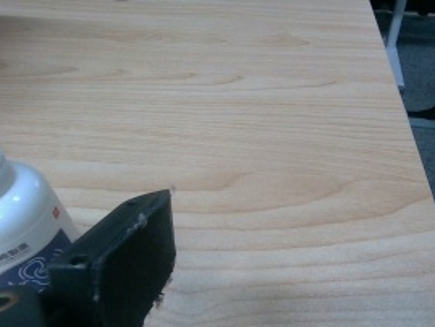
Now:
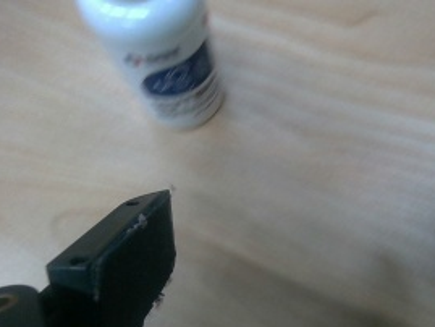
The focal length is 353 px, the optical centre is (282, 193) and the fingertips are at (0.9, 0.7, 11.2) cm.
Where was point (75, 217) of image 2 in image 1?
out of view
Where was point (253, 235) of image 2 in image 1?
out of view
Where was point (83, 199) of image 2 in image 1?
out of view
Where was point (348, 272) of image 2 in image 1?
out of view
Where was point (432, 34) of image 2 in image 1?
[291, 178]
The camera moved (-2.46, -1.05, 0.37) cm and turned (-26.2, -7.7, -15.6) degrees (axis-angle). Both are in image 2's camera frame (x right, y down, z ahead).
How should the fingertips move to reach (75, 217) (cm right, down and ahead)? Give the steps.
Match in image 1: out of view, so can't triangulate
Depth ≈ 11.8 cm
Right of the camera = (x − centre x) × depth ÷ focal length = (75 − 282) × 11.8 ÷ 353 = -6.9 cm
Down from the camera = (y − centre y) × depth ÷ focal length = (217 − 193) × 11.8 ÷ 353 = 0.8 cm
From the fingertips = (right, down, depth) − fingertips = (-6.9, 0.8, 11.8) − (0.9, 0.7, 11.2) = (-7.8, 0.1, 0.6) cm
If I closed now, would that point be between the fingertips? no
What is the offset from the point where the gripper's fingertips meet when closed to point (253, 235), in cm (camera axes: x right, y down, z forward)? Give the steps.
Match in image 1: out of view, so can't triangulate
Depth ≈ 12.0 cm
Right of the camera = (x − centre x) × depth ÷ focal length = (253 − 282) × 12.0 ÷ 353 = -1.0 cm
Down from the camera = (y − centre y) × depth ÷ focal length = (235 − 193) × 12.0 ÷ 353 = 1.4 cm
From the fingertips = (right, down, depth) − fingertips = (-1.0, 1.4, 12.0) − (0.9, 0.7, 11.2) = (-1.9, 0.7, 0.8) cm
If I closed now, would that point be between the fingertips? maybe
